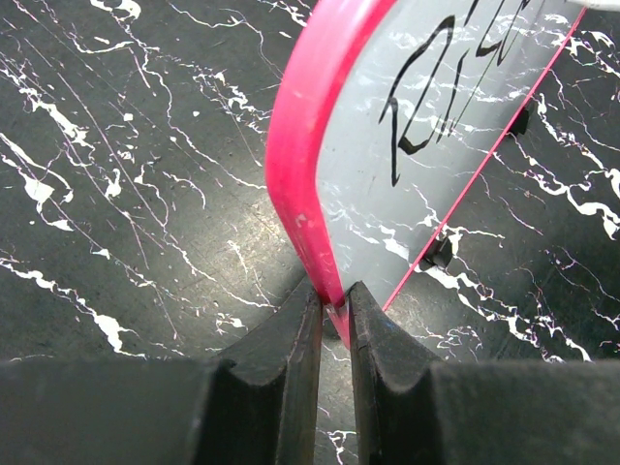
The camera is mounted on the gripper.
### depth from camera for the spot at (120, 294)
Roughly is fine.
30 centimetres.

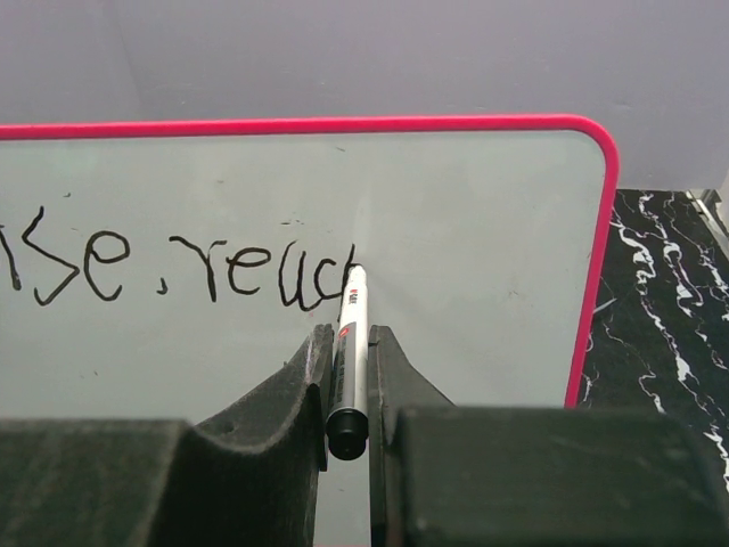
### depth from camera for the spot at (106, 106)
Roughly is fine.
68 centimetres.

